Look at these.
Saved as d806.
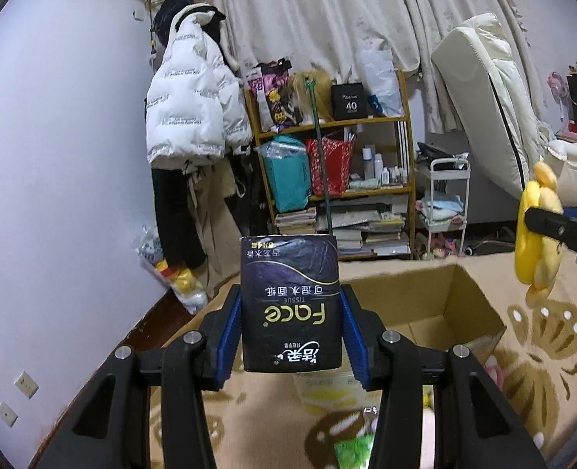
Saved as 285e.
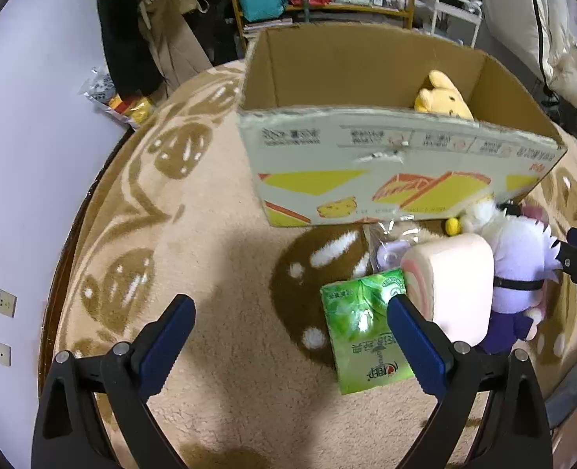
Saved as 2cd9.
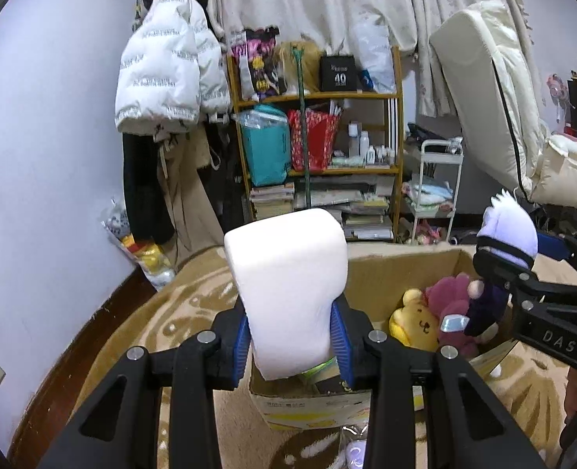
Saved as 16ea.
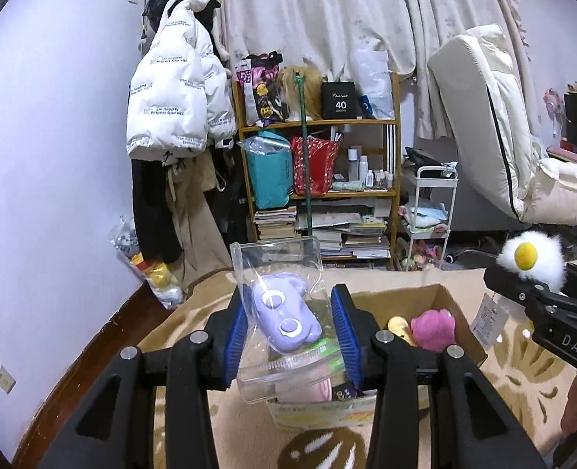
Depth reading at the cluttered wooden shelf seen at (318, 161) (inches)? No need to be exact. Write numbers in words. Thirty-nine inches
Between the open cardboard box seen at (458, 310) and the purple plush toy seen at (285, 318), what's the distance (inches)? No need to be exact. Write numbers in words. Eleven inches
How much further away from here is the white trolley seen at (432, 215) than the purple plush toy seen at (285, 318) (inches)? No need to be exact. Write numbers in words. Thirty-two inches
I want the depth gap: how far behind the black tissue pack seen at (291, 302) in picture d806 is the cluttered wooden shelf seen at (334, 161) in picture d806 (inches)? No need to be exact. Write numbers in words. Thirty-six inches
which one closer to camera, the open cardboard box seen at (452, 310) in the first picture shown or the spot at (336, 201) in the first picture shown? The open cardboard box seen at (452, 310) in the first picture shown
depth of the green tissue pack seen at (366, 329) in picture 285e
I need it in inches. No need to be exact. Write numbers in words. Five inches
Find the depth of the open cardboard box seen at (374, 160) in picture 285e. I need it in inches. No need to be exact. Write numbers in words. Five inches
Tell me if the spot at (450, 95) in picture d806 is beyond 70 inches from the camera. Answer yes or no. No
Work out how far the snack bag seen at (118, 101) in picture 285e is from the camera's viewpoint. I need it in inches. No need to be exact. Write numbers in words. Twenty-seven inches
